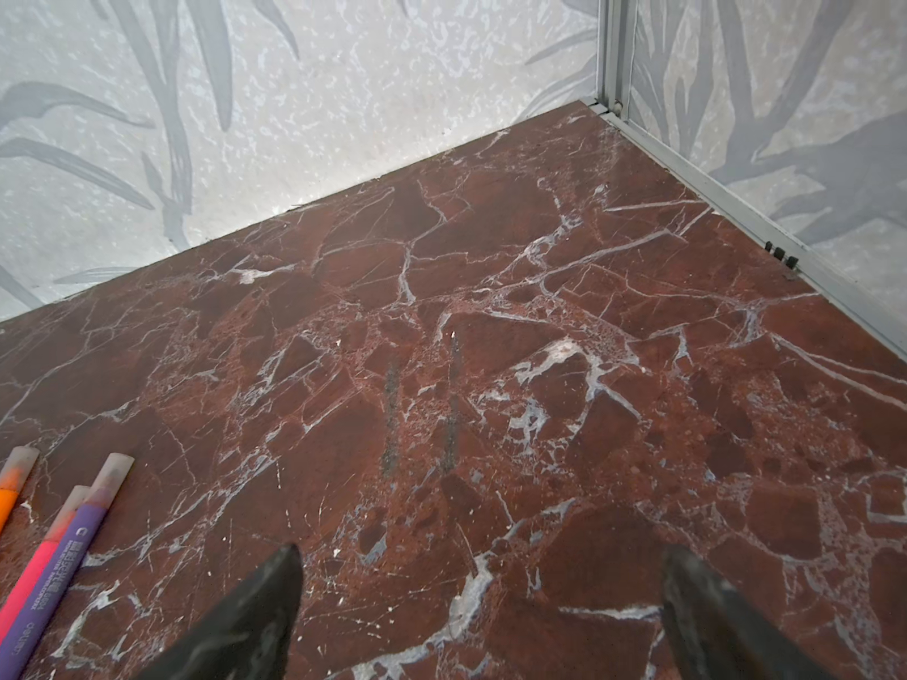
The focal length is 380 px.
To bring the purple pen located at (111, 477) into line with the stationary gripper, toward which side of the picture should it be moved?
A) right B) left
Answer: A)
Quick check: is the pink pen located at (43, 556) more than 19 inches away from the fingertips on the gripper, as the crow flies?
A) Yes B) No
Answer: B)
